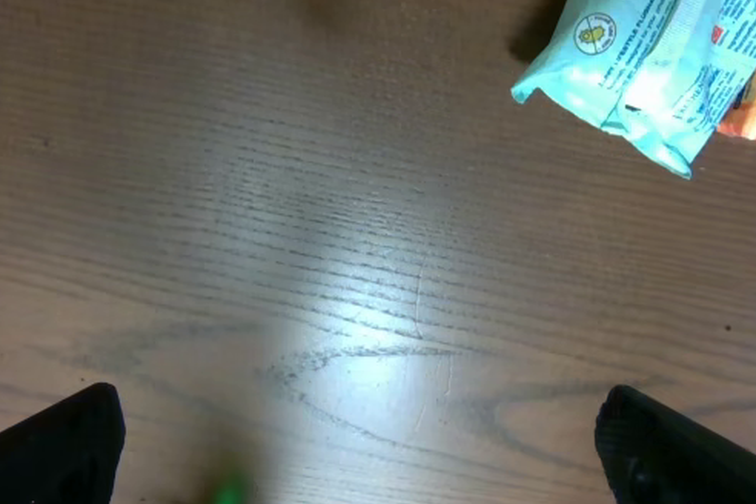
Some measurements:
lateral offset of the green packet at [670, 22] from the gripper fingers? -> About 0.104 metres to the right, I think.
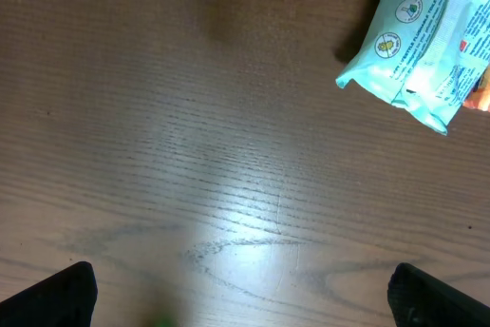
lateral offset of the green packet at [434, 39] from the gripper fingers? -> About 0.104 metres to the right, I think.
